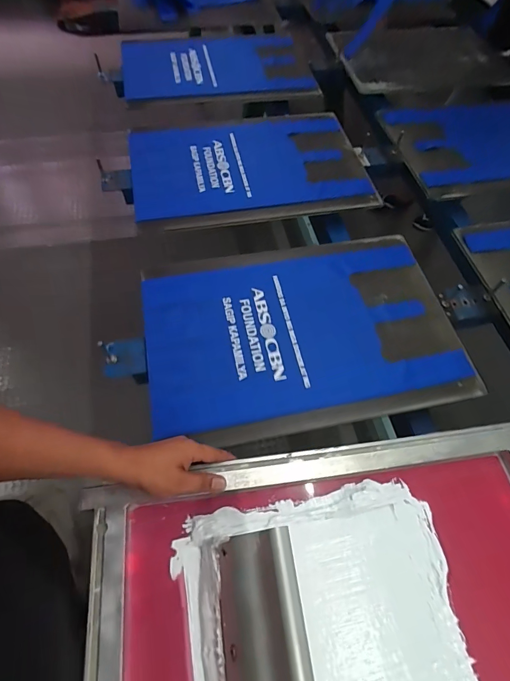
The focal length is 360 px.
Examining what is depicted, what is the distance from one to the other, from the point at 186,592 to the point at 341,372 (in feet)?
1.339

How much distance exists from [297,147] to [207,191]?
0.987ft

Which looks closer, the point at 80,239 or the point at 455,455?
the point at 455,455

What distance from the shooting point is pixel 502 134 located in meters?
1.180

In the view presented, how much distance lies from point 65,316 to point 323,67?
5.653ft

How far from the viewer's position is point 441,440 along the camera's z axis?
0.548m

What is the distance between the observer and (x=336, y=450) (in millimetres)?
526

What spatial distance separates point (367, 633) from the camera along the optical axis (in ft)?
1.438

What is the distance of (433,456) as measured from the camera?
53.7 centimetres

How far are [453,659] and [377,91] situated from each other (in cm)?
144.5

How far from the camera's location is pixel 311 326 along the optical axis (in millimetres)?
704

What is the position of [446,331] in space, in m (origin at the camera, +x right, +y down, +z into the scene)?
(0.370, -0.017, 0.698)

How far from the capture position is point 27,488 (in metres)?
0.563

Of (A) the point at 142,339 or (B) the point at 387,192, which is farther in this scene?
(B) the point at 387,192

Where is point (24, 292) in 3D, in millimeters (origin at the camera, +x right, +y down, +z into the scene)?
(-1237, -255, 1939)

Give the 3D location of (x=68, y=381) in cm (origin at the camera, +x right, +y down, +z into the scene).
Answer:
(-97.7, 21.3, 189.3)

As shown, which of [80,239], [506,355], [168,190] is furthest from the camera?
[80,239]

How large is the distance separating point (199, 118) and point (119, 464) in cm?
103.2

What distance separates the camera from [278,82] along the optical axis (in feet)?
3.644

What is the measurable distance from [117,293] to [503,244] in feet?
5.776

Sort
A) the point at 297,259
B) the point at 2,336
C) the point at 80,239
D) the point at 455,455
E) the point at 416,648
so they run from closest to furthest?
the point at 416,648 → the point at 455,455 → the point at 297,259 → the point at 80,239 → the point at 2,336

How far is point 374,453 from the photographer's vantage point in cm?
52.7

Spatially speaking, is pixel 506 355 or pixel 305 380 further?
pixel 506 355
